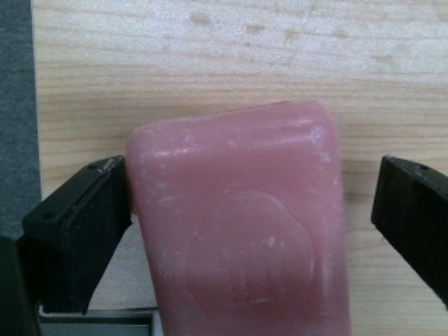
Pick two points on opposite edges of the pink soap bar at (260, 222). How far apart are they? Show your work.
Physical size ≈ 4.9 cm
Edge pixels: (142, 232), (342, 216)
Size in pixels = √((342 − 142)² + (232 − 216)²) = 201 px
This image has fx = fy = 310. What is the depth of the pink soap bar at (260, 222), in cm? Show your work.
Depth = focal length × physical size ÷ size in pixels = 310 × 4.9 ÷ 201 = 7.6 cm
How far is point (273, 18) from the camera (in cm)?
9.3
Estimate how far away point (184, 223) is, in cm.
7.2
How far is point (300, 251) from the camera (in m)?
0.074
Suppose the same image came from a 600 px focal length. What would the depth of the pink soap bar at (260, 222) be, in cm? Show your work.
Depth = focal length × physical size ÷ size in pixels = 600 × 4.9 ÷ 201 = 14.6 cm
